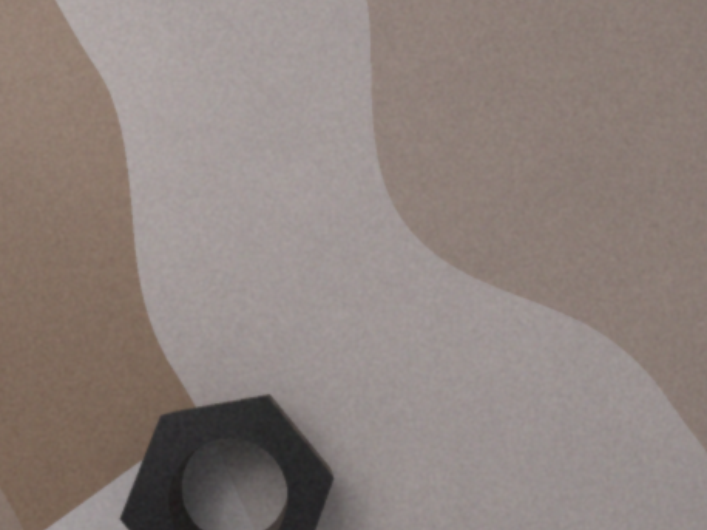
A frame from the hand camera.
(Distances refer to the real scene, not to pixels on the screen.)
I'm wondering how far the spot at x=122, y=25 is from the spot at x=31, y=65.
Answer: 20 mm
I'd like the distance from the camera to the spot at x=122, y=25.
Answer: 174 mm
Let me know the depth of the spot at x=131, y=153.
Answer: 171 mm
In this picture, how far from the camera is the spot at x=582, y=402?
Answer: 171 mm
How far does the spot at x=115, y=416 lie from the point of view of this shot?
Answer: 164 mm
